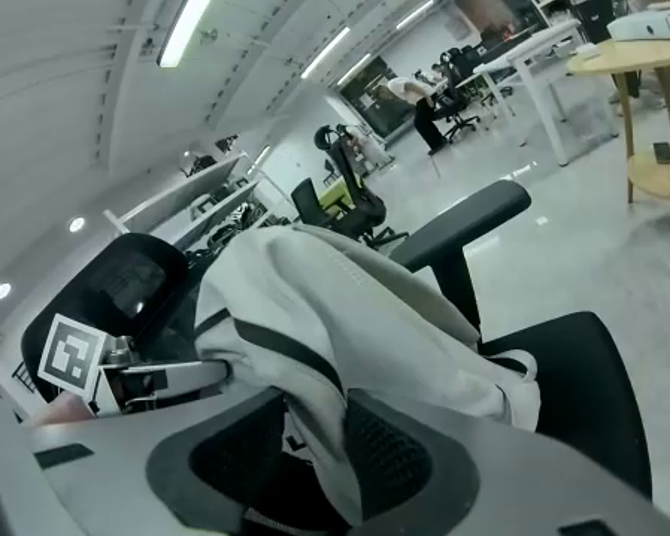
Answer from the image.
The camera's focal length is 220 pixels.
Measured from the camera, the spot at pixel column 337, row 108 sits behind the spot at pixel column 397, row 221 by 2.52 m.
The vector from the spot at pixel column 160, row 382 to the spot at pixel column 337, row 108 has a length of 6.26 m.
The image puts the spot at pixel column 476, row 217 at a depth of 0.29 m.
